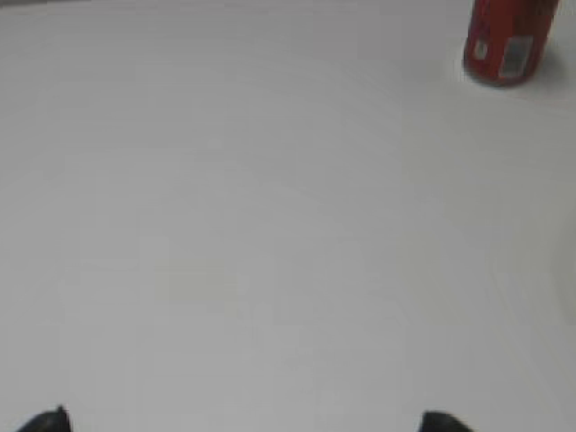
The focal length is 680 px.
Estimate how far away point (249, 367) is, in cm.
39.3
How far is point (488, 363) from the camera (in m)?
0.384
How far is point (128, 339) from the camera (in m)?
0.411
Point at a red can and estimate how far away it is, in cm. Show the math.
Pixel: (515, 6)
Edges: (473, 16), (549, 32)
Span in pixels = sqrt((549 - 473)**2 + (32 - 16)**2) = 78 px
True span ~ 5.5 cm
Distance = focal length * true span / span in pixels = 680 * 5.5 / 78 = 47.9 cm
